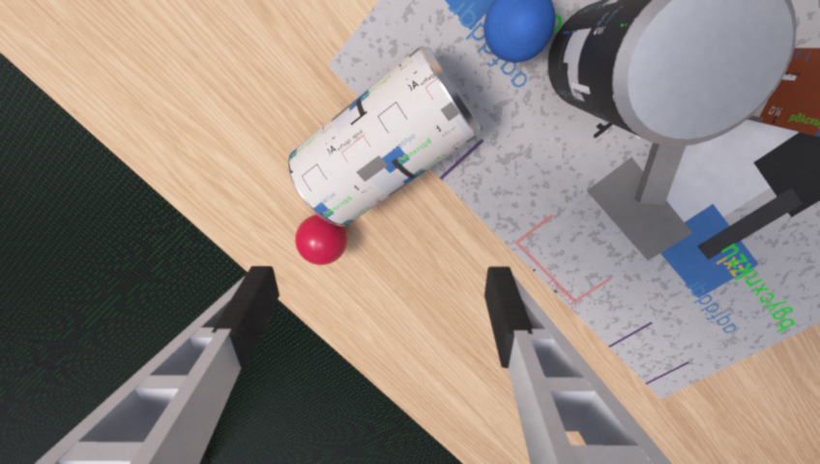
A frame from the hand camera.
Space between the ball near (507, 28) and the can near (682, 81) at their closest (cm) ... 0.6 centimeters
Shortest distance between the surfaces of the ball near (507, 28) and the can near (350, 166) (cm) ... 3.0 centimeters
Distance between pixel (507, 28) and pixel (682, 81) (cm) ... 10.4 centimeters
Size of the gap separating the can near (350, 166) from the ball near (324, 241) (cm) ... 1.3 centimeters
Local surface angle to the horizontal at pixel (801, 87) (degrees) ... 90°
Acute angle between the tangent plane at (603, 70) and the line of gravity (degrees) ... 0°
